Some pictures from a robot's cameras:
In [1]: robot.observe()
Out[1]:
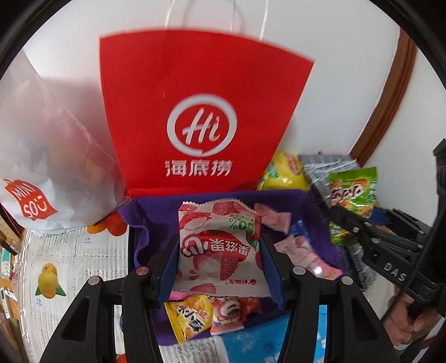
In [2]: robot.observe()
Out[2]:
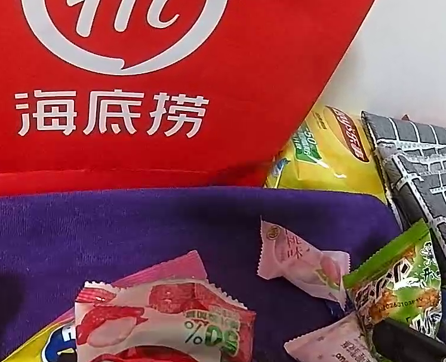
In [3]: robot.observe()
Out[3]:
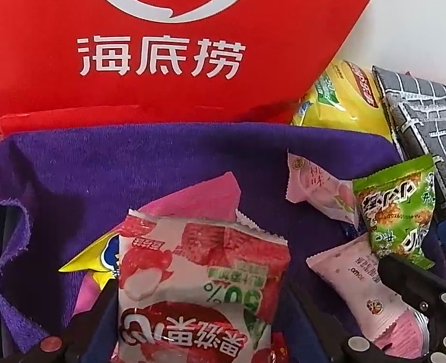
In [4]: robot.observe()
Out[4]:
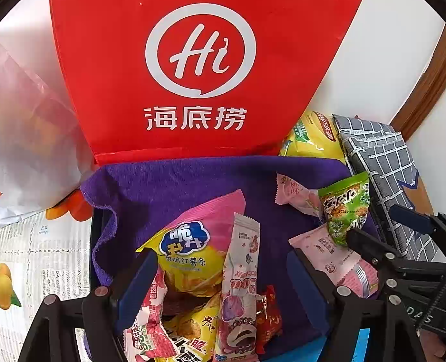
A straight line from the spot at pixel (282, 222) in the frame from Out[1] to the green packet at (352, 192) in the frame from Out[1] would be 15.4 cm long.
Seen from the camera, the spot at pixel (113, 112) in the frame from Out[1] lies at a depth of 14.2 cm.
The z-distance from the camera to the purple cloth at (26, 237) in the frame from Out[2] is 18.4 cm.
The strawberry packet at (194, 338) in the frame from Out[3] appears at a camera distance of 9.2 cm.
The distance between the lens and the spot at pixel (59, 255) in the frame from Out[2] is 19.2 cm.
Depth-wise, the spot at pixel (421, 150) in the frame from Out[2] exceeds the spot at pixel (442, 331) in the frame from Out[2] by 12.7 cm.
